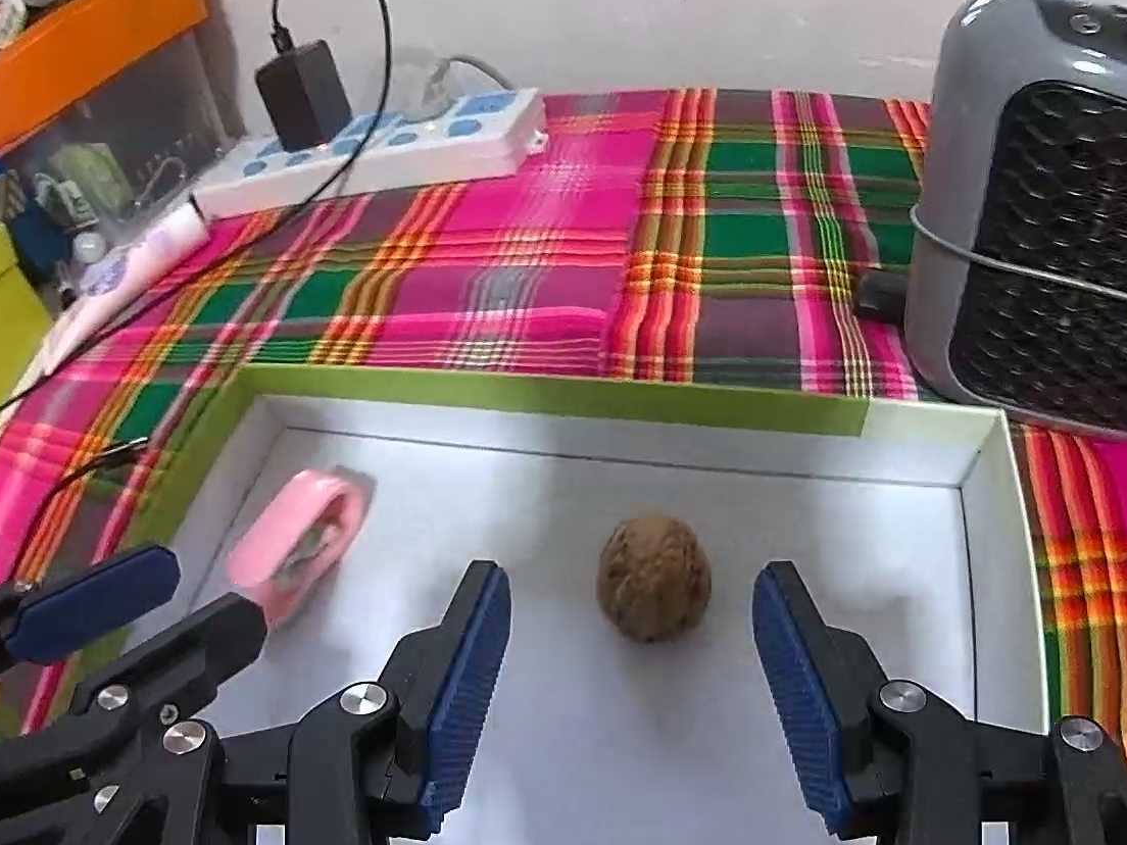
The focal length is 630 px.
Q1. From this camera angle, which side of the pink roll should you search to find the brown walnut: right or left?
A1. right

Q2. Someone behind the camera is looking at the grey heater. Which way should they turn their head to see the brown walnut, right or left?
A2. left

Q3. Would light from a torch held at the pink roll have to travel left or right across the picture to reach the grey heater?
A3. right

